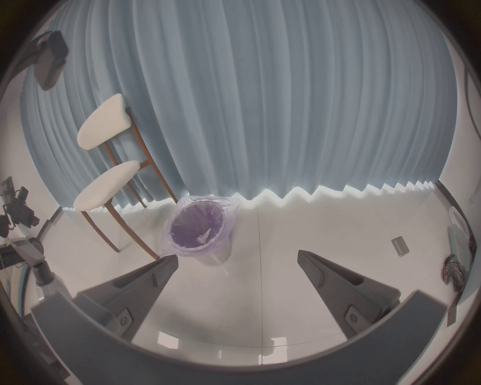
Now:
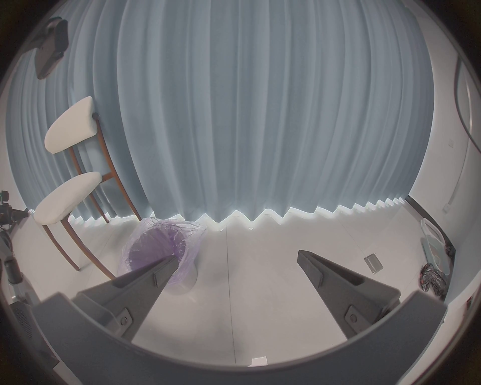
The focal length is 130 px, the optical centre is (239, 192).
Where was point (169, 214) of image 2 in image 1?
[204, 194]
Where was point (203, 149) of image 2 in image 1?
[234, 131]
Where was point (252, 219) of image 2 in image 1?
[282, 196]
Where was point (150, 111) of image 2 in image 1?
[180, 100]
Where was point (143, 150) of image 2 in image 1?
[177, 136]
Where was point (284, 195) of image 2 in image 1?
[313, 173]
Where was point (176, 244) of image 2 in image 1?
[214, 217]
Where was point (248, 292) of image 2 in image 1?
[278, 264]
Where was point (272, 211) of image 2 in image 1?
[301, 190]
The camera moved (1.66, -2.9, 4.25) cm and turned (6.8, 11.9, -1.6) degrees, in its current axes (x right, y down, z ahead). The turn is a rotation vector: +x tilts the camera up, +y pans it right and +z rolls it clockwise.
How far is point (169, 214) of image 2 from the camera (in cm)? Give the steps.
Match in image 1: (204, 194)
Lens distortion: too large to triangulate
Estimated depth ≈ 76.6 cm
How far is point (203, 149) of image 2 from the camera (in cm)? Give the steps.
Match in image 1: (234, 131)
Lens distortion: small
With the camera's turn undone = (234, 131) rotated by (-6.8, -11.9, 1.6) degrees = (209, 147)
Parallax in x = 209 − 203 = 6 px, too small to triangulate
Estimated depth ≈ 52.4 cm
